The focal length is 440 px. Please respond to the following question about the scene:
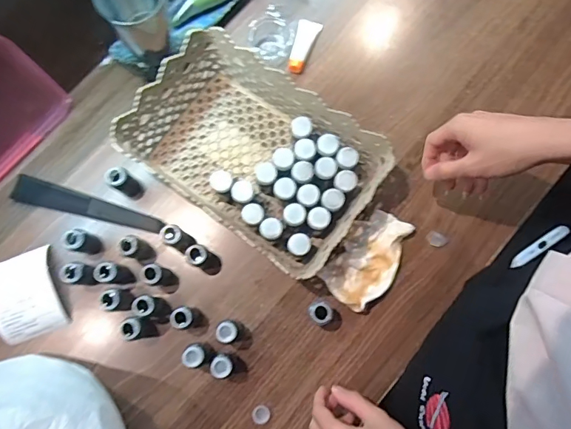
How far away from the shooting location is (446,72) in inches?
25.01

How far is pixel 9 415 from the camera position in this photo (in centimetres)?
41.1

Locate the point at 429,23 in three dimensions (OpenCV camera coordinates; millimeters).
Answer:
(212, -281, 652)

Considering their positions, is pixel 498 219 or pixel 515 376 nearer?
pixel 515 376

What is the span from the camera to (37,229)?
617 mm

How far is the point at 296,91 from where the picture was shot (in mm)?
547

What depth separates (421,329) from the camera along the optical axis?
56.6 centimetres

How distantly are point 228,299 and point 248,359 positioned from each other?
80mm

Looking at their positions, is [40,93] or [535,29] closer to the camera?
[40,93]

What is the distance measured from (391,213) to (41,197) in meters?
0.470

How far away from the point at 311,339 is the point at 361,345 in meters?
0.064

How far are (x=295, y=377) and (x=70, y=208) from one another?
37.1 cm

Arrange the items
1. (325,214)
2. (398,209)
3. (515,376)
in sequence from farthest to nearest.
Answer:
(398,209) > (325,214) > (515,376)

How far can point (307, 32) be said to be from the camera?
0.642 meters

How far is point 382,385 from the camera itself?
546 millimetres

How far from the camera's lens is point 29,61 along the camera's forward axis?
0.534 metres

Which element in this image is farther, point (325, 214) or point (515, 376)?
point (325, 214)

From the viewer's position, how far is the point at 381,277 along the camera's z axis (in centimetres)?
57.4

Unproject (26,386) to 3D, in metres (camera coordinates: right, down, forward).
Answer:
(-0.272, 0.181, 0.466)

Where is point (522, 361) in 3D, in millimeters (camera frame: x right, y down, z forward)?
(177, 110, 331)

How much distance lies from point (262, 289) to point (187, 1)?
0.414 m

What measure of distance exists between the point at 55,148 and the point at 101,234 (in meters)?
0.143

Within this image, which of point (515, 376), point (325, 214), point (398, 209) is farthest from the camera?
point (398, 209)
